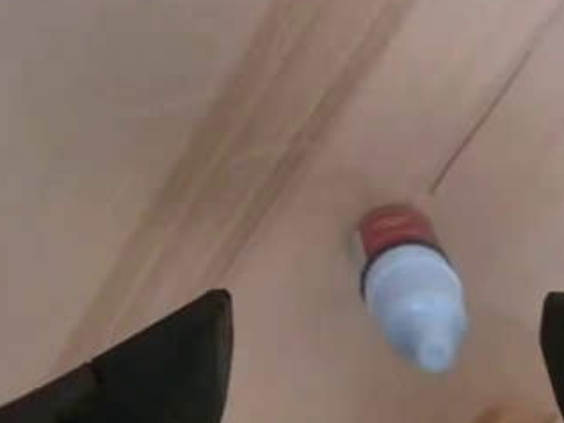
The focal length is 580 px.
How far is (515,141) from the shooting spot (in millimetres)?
123

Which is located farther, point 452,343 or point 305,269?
point 305,269

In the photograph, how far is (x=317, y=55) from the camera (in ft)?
0.39

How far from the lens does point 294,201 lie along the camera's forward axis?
0.422 ft

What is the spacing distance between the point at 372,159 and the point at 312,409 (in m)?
0.07

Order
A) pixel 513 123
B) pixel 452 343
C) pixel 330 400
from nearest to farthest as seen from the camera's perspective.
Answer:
pixel 452 343 → pixel 513 123 → pixel 330 400

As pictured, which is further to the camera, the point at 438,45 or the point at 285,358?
the point at 285,358

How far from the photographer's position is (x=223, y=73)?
121 mm

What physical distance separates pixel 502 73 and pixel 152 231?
0.08 metres

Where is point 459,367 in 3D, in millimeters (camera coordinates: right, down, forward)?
(45, 39, 141)

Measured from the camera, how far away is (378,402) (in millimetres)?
144

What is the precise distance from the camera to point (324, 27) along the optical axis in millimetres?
118

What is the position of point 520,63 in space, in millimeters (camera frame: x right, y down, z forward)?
(50, -31, 119)

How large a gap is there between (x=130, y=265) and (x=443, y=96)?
0.08 m

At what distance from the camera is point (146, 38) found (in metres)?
0.12

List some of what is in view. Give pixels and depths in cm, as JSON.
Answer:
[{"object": "red bottle", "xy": [406, 285], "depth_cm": 10.3}]

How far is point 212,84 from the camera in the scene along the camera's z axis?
12.1 centimetres
